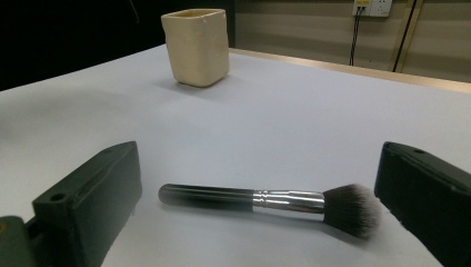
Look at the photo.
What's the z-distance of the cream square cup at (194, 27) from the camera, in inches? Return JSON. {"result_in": 13.4}
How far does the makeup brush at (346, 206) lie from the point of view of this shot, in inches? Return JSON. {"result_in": 6.3}
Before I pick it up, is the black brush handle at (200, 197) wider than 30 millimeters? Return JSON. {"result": false}
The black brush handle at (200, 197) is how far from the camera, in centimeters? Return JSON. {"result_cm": 18.9}
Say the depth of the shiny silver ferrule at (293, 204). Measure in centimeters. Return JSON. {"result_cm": 17.4}
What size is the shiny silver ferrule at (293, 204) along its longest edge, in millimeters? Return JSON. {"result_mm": 50}
